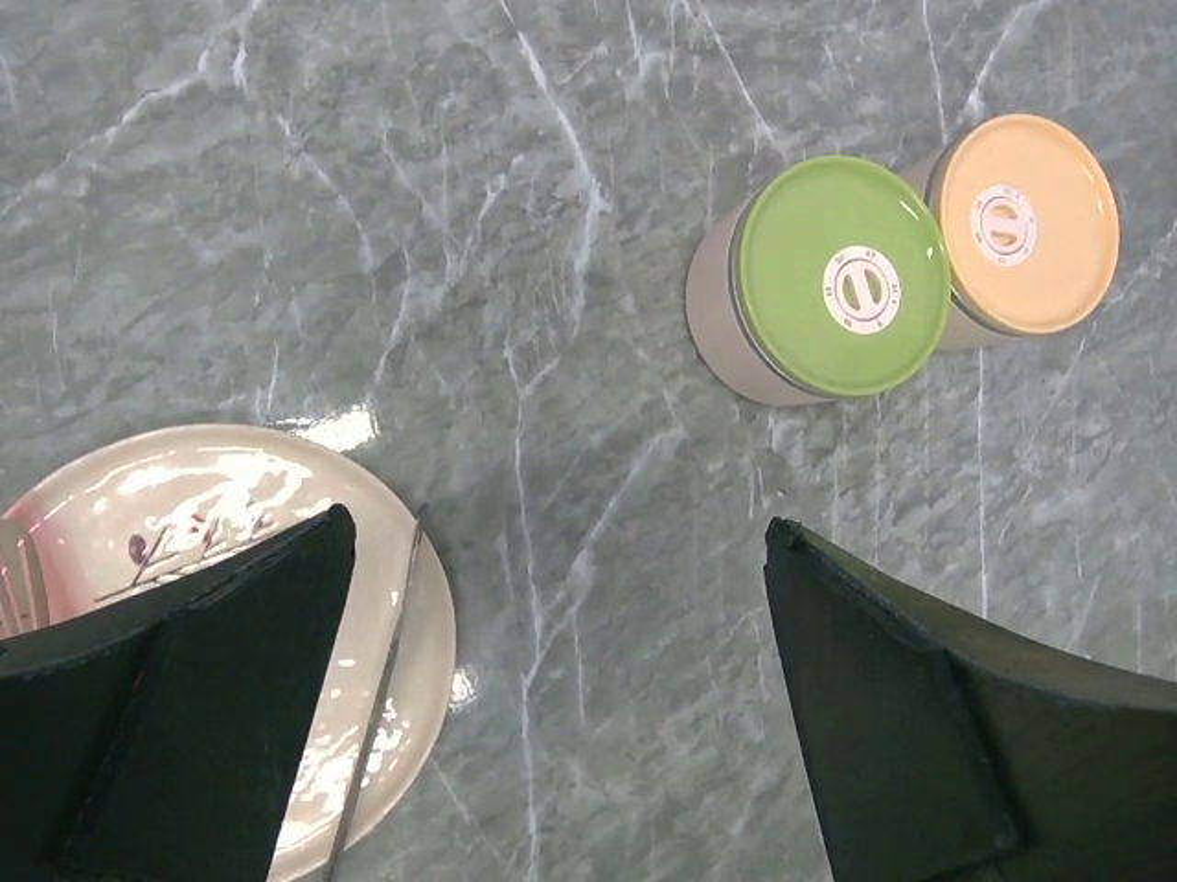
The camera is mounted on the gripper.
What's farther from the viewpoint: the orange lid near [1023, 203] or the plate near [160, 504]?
the orange lid
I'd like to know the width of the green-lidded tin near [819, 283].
~0.128 m
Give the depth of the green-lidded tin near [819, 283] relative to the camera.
~0.339 m
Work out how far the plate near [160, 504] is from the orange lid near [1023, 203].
~0.447 m
